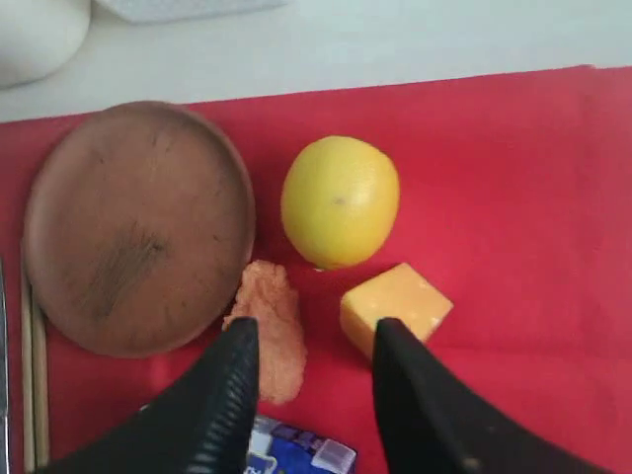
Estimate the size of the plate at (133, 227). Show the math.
Physical size ≈ 14.8 cm
Edges: (131, 358), (146, 101)
Size in pixels = √((146 − 131)² + (358 − 101)²) = 257 px
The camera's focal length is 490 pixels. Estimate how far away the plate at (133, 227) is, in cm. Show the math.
Depth = focal length × physical size / size in pixels = 490 × 14.8 / 257 = 28.2 cm
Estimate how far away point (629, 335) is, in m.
0.222
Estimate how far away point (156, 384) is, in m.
0.277
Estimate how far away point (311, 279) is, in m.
0.263
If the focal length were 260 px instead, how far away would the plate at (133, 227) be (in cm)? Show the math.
Depth = focal length × physical size / size in pixels = 260 × 14.8 / 257 = 15.0 cm
